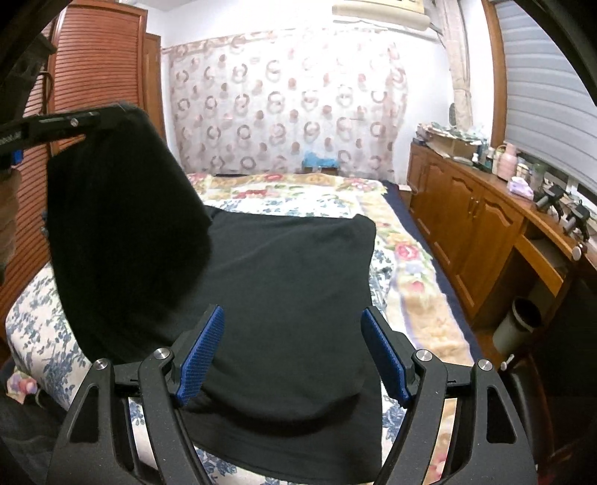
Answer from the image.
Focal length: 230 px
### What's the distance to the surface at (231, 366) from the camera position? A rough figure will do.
~7 in

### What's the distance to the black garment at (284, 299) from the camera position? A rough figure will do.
~9 in

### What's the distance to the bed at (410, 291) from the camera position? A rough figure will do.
~23 in

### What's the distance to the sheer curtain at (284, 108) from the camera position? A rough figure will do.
~72 in

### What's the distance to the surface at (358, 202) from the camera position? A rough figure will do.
~45 in

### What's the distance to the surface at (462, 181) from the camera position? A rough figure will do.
~42 in

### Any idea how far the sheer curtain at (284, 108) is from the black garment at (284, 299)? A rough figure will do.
~81 in

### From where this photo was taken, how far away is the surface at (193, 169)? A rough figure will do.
~87 in

